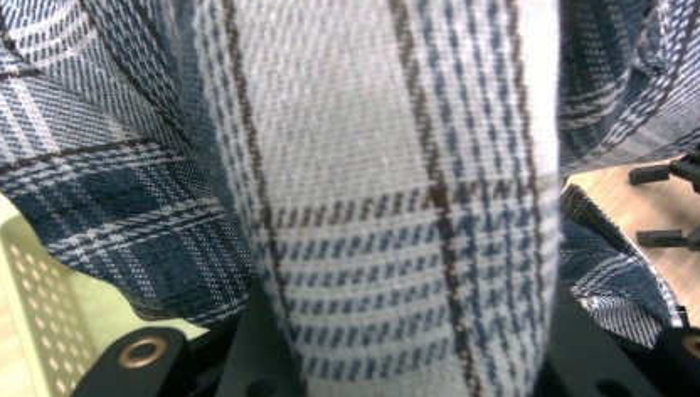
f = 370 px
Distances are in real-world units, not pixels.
### Quick check: how far is point (653, 224) from point (81, 365)?
600 mm

### What depth would a depth sensor at the camera report for point (653, 224)?
442 mm

### Does the gap between the lens and point (84, 340) exceed 700 mm? Answer yes or no.
no

### Figure out whether point (19, 293) or point (302, 175) is nearer the camera.
point (302, 175)

### depth of point (81, 365)
262 mm

